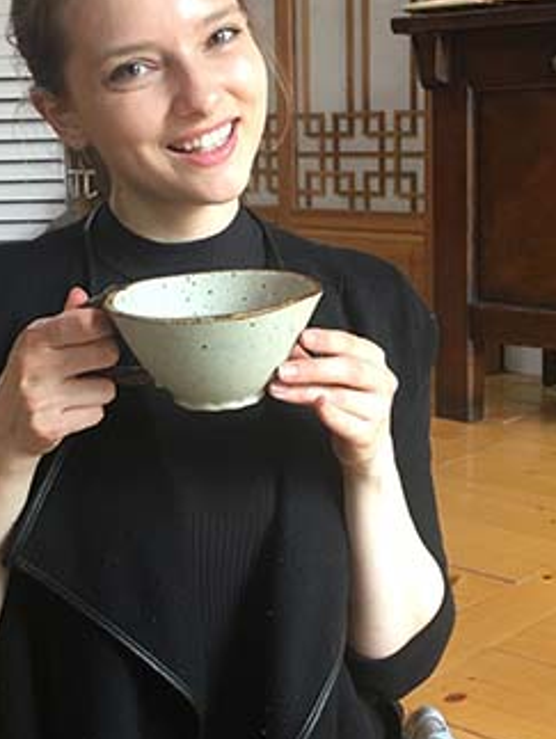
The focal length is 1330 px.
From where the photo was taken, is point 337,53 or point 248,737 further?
point 337,53

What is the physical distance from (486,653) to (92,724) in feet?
3.93

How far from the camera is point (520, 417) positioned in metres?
3.43

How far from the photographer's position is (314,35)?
174 inches

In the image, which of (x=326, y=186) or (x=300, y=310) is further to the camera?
(x=326, y=186)

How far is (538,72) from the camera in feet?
10.1

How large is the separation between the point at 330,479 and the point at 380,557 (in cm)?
7

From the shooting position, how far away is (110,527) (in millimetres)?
867

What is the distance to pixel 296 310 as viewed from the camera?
2.31 ft

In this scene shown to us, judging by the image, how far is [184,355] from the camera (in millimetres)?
685

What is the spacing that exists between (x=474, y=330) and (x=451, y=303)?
9 centimetres

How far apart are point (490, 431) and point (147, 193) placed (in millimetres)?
2461

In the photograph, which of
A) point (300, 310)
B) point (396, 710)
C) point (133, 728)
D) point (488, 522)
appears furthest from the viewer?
point (488, 522)

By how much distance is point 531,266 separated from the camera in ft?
10.5

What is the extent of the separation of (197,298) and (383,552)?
244mm

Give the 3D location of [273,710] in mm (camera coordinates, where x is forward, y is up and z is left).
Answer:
(885, -229, 3)

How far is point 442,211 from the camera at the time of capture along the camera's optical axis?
131 inches

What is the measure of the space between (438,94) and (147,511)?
258 cm

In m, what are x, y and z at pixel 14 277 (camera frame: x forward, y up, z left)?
(0.93, 0.06, 0.18)

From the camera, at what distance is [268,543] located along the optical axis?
2.96 feet

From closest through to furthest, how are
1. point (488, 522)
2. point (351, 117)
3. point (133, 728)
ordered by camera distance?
point (133, 728)
point (488, 522)
point (351, 117)

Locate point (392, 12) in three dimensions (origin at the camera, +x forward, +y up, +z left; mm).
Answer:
(4175, 1107, -355)
